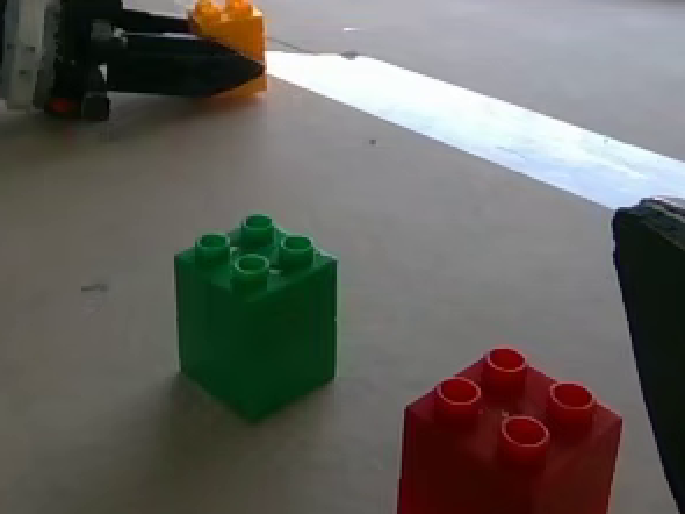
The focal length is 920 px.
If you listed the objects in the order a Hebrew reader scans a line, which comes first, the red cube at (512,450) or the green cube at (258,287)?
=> the red cube
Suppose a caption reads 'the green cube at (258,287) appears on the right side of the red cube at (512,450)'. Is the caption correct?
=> no
